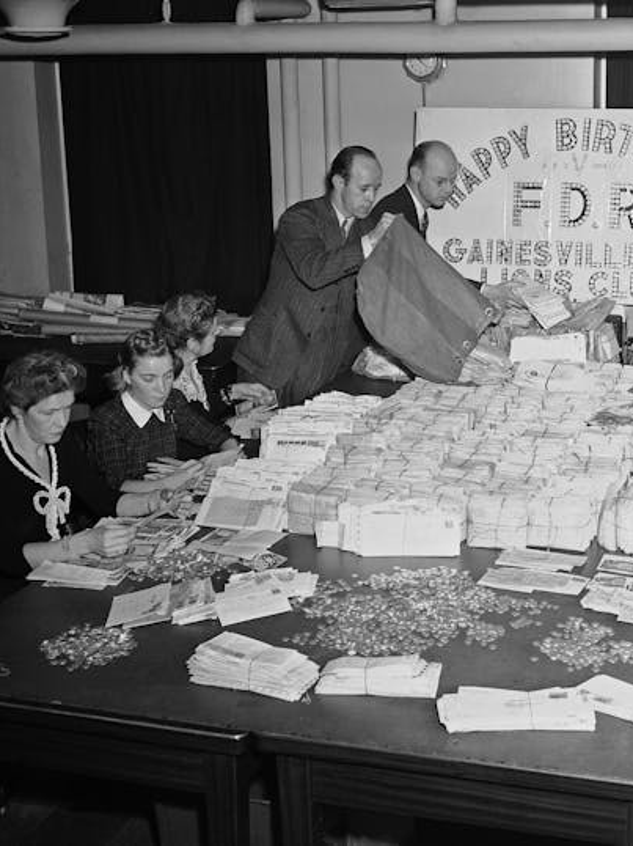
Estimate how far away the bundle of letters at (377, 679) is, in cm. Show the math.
Edges: (320, 674), (440, 678)
True size ≈ 30.6 cm
Size in the image = √((440 - 320)² + (678 - 674)²) = 120 px
Focal length ≈ 1390 px
Depth = focal length × true size / size in the image = 1390 × 30.6 / 120 = 354.4 cm
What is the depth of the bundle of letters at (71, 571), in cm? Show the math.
Edges: (30, 572), (126, 575)
True size ≈ 29.5 cm
Size in the image = √((126 - 30)² + (575 - 572)²) = 96 px
Depth = focal length × true size / size in the image = 1390 × 29.5 / 96 = 427.1 cm
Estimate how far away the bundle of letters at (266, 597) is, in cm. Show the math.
Edges: (214, 605), (317, 580)
True size ≈ 31.2 cm
Size in the image = √((317 - 214)² + (605 - 580)²) = 106 px
Depth = focal length × true size / size in the image = 1390 × 31.2 / 106 = 409.1 cm
